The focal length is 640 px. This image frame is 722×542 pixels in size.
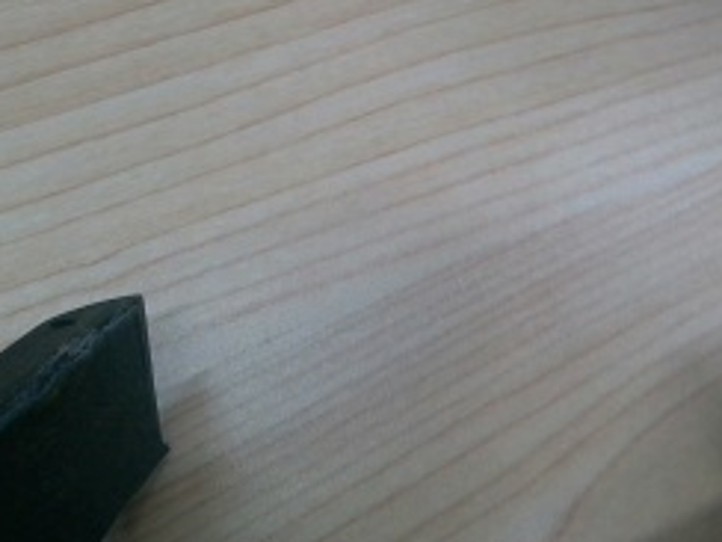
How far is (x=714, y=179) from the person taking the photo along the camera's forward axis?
0.116 metres

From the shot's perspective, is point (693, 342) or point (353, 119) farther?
point (353, 119)

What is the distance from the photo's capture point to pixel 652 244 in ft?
0.362

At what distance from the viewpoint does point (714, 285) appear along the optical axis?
10.6cm

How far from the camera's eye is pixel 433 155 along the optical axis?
0.122 metres

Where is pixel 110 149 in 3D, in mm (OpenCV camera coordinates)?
(-47, -23, 126)

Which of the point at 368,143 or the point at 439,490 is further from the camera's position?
the point at 368,143

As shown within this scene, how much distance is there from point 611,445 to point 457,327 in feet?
0.099

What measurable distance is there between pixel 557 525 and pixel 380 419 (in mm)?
31

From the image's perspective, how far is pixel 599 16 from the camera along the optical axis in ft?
0.446

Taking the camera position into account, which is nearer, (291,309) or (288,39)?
(291,309)

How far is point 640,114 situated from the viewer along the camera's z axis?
0.124m

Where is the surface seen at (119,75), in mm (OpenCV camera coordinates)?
(-48, -39, 135)

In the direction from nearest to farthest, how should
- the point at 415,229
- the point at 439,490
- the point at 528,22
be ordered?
the point at 439,490 → the point at 415,229 → the point at 528,22

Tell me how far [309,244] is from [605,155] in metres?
0.058

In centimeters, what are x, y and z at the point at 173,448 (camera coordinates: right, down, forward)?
(-2.9, 2.7, 9.9)

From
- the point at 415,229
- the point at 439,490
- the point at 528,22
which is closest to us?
the point at 439,490

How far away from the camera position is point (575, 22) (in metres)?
0.136

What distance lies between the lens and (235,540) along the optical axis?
9.2cm

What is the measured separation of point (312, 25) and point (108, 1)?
0.045 metres

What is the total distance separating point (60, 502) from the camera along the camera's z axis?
6.6 cm

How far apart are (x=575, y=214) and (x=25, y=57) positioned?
11.4 centimetres
